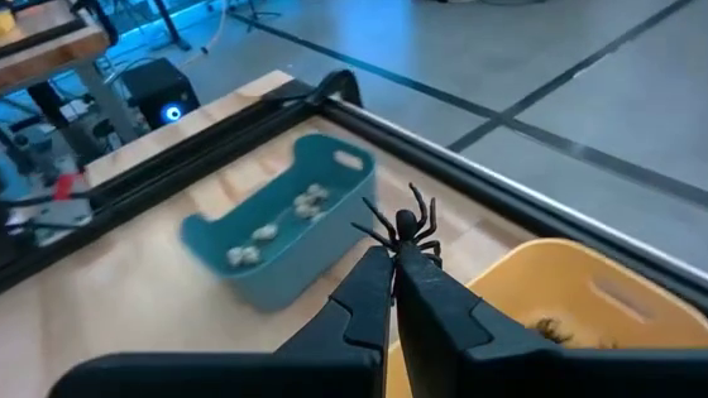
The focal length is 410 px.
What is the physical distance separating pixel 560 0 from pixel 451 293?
10.882 ft

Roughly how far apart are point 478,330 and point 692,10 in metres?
3.057

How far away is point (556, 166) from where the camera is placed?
1.557 meters

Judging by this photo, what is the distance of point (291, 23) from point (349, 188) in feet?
12.096

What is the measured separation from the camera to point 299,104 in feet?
1.746

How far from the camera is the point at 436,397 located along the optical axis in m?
0.072

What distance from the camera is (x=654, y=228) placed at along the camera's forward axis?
125.3 cm

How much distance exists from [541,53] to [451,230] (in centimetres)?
230.1

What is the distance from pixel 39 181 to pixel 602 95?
2.057 meters

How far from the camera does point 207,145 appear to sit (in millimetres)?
520

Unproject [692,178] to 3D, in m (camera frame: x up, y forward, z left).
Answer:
(0.069, 1.364, -1.148)

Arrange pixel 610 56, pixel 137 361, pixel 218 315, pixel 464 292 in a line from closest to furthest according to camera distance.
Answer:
pixel 137 361 → pixel 464 292 → pixel 218 315 → pixel 610 56

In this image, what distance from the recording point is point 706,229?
3.965 feet

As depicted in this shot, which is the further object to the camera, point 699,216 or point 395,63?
point 395,63

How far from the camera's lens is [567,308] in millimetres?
249

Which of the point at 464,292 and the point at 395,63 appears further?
the point at 395,63

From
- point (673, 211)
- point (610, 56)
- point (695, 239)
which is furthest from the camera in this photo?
point (610, 56)

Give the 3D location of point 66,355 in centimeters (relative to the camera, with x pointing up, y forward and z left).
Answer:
(-12.7, 33.2, 23.2)

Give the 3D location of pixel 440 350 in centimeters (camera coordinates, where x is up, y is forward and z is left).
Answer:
(-2.6, 6.9, -1.5)

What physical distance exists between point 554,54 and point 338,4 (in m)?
2.254

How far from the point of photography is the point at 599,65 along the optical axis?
203.0 centimetres

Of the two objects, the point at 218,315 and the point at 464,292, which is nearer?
the point at 464,292

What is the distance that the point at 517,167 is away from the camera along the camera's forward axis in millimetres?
1603
